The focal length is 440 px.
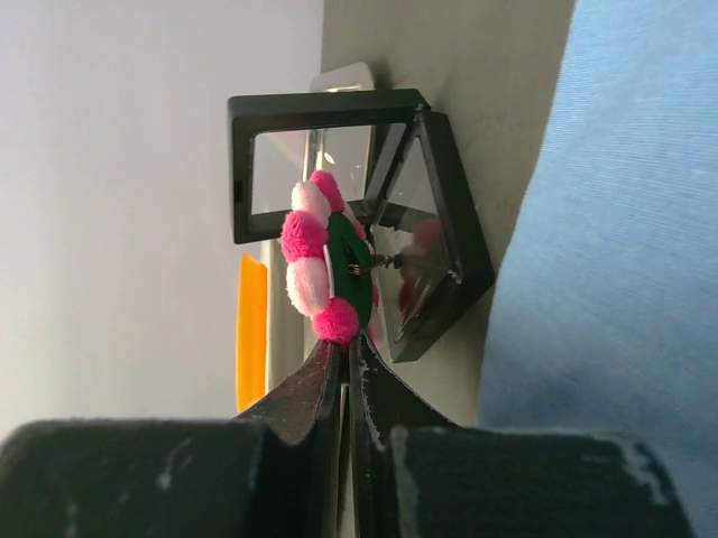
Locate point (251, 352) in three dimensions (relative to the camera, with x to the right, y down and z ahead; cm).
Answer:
(-7.4, 5.5, 30.4)

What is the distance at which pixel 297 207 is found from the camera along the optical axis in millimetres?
134

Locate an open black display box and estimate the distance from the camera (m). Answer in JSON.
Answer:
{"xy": [370, 202], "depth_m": 0.203}

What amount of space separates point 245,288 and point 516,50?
248mm

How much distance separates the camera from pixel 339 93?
0.487 feet

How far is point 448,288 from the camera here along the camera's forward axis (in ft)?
0.422

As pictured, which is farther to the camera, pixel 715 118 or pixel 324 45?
pixel 324 45

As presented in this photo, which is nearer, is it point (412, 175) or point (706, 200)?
point (706, 200)

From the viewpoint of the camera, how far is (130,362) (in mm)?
512

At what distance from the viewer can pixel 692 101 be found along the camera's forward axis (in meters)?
0.063

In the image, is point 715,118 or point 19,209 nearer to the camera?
point 715,118

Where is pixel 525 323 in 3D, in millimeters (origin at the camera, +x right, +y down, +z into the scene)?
(39, 12, 102)

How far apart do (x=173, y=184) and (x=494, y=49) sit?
435 mm

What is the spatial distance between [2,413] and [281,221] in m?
0.507

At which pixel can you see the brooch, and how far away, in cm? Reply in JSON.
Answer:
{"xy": [324, 276], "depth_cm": 12.7}

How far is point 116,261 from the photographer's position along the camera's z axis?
1.592ft

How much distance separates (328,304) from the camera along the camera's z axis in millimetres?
126

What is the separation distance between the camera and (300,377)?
9.8 cm
